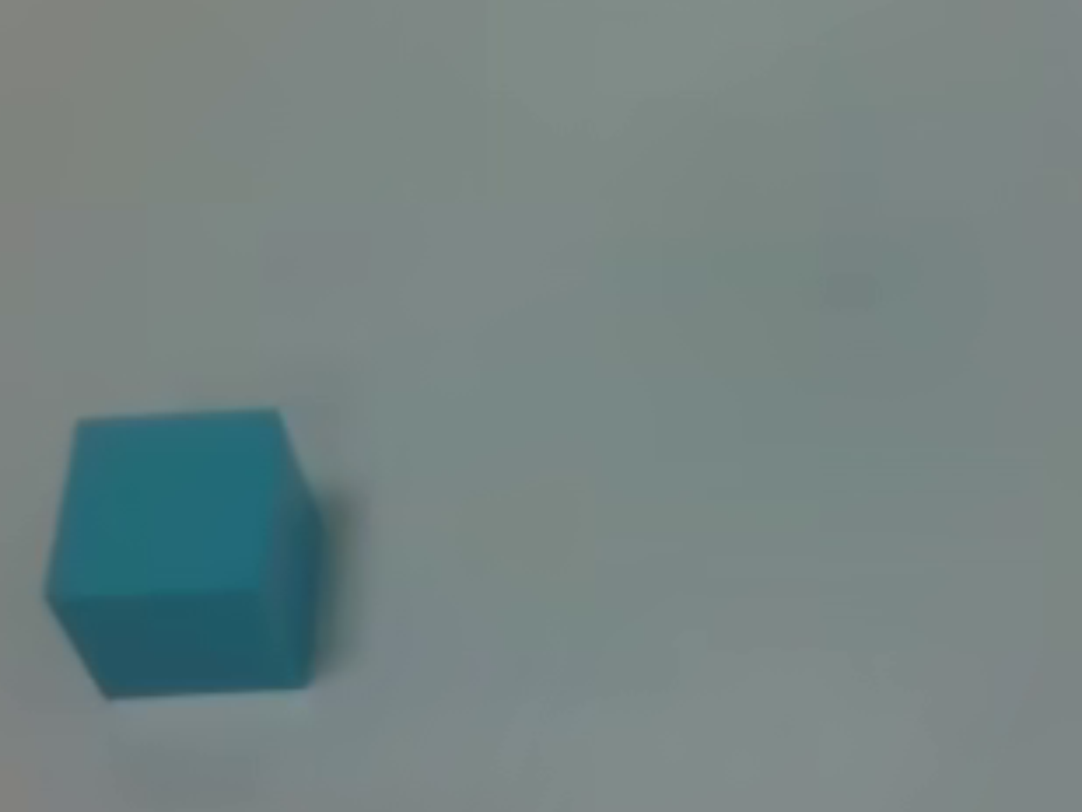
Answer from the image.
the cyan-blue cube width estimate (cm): 5.5
